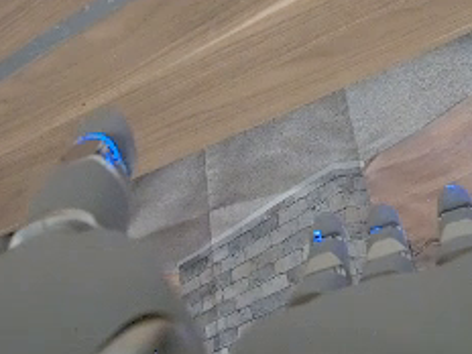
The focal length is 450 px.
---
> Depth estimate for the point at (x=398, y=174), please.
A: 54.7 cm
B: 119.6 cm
A
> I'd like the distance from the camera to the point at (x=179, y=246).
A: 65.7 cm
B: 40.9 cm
A
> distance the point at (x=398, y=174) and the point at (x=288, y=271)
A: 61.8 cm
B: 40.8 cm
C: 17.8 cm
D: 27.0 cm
C
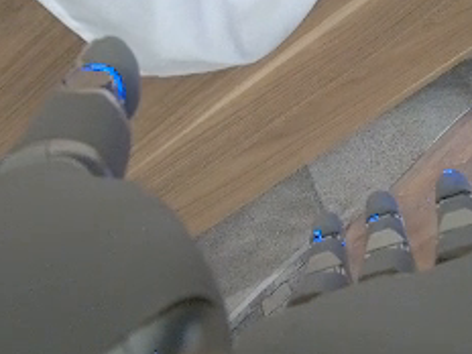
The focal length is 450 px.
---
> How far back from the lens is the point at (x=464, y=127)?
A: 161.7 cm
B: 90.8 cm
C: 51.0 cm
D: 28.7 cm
C
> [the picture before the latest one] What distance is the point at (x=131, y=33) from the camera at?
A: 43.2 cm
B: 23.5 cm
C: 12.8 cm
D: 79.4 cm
A
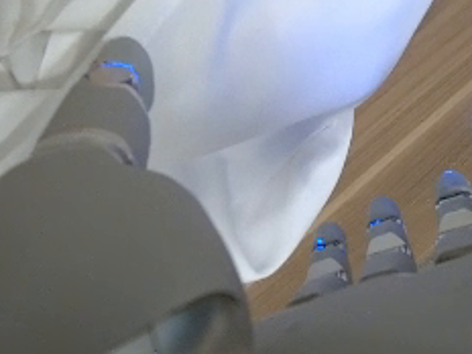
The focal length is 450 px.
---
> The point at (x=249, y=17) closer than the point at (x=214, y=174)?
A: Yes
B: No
A
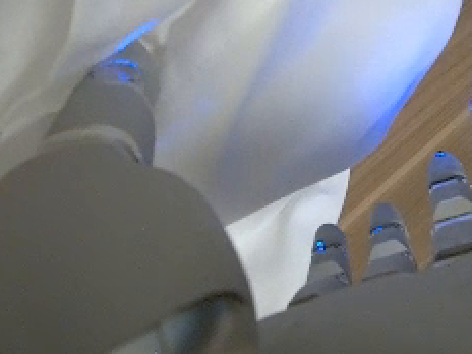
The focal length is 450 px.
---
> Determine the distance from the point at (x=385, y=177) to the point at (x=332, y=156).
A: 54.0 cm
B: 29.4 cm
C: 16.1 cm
C
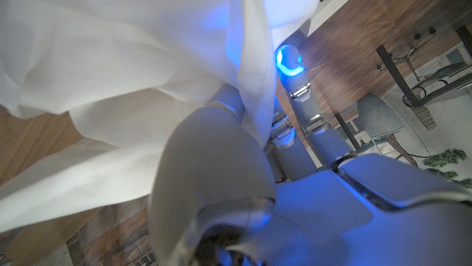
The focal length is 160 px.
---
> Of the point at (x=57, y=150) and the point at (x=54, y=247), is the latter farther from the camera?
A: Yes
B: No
A
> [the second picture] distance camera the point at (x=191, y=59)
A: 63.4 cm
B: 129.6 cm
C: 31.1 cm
C
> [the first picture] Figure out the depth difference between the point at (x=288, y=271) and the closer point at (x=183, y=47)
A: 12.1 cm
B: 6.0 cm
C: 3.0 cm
A
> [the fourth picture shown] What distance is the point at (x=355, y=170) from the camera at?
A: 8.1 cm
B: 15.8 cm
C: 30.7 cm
C
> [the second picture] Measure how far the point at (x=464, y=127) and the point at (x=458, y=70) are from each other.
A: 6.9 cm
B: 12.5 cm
A
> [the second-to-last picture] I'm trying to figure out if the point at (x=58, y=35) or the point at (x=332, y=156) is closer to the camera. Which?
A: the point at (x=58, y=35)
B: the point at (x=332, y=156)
A
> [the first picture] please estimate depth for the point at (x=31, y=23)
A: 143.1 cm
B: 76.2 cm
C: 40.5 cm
C
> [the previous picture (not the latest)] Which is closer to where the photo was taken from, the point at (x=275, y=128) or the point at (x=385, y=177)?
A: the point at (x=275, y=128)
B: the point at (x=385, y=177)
A
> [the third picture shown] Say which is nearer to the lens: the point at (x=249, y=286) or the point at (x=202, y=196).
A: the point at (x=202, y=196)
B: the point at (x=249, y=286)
A
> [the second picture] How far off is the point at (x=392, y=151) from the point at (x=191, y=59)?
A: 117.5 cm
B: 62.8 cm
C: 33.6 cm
C
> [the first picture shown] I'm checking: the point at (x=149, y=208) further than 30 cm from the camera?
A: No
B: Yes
B
